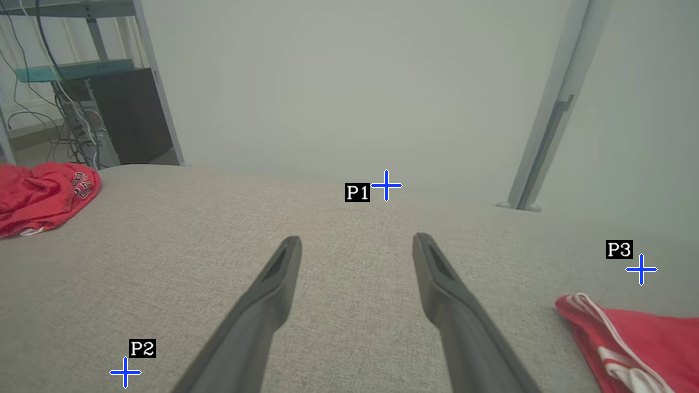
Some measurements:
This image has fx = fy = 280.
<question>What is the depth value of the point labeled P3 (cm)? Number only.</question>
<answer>29.3</answer>
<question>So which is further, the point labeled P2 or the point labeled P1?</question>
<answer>point labeled P1</answer>
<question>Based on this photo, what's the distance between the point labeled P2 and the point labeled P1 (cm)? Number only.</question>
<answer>62.5</answer>
